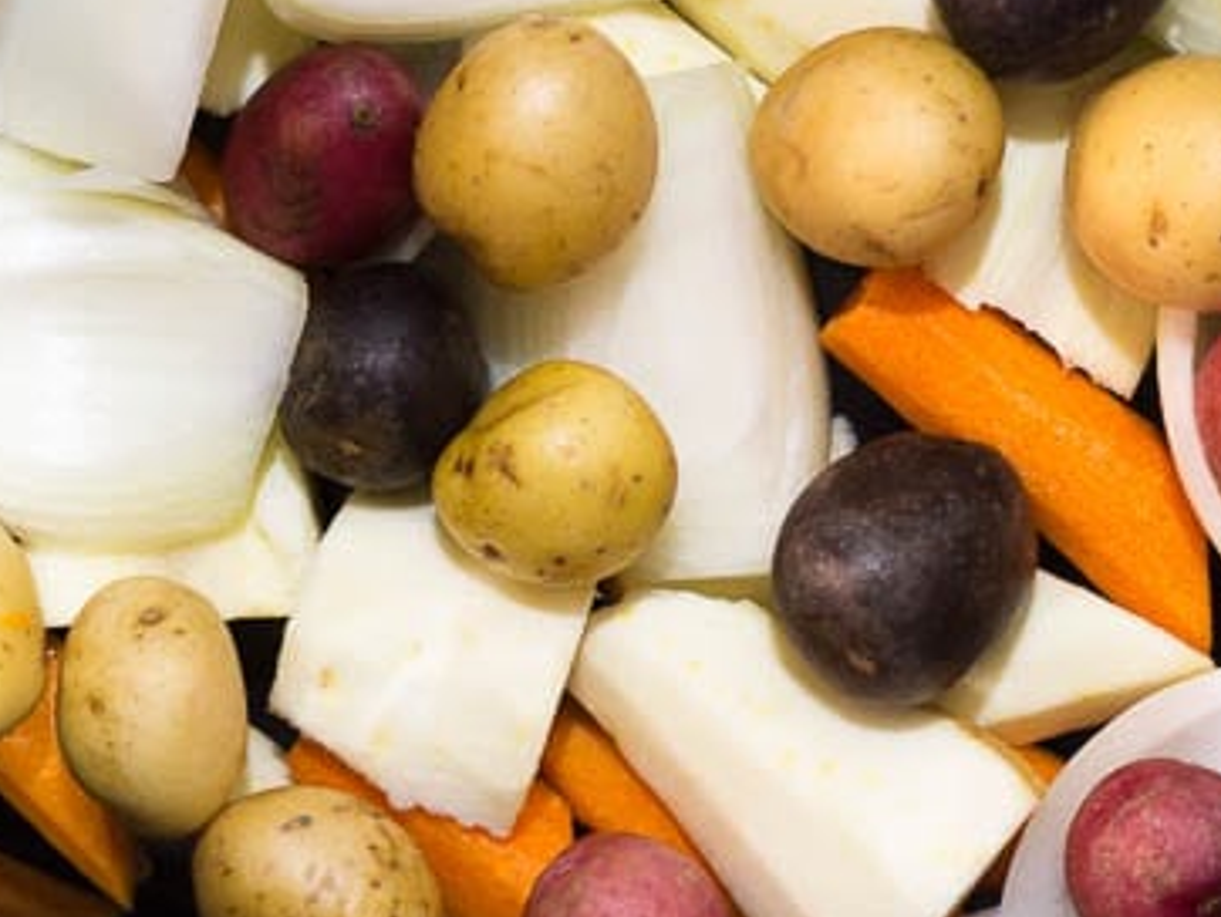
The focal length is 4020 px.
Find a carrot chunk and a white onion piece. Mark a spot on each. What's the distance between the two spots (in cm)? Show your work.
Carrot chunk: pixel (1040, 439), depth ≈ 48.9 cm
White onion piece: pixel (693, 332), depth ≈ 48.9 cm
Gap across the image ≈ 4.4 cm
Depth gap = 48.9 - 48.9 = 0.0 cm
Straight-line distance = √(gap across the image² + depth gap²) = √(4.4² + 0.0²) = 4.4 cm
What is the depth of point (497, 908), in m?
0.489
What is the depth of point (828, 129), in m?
0.472
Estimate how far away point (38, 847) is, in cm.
49.9
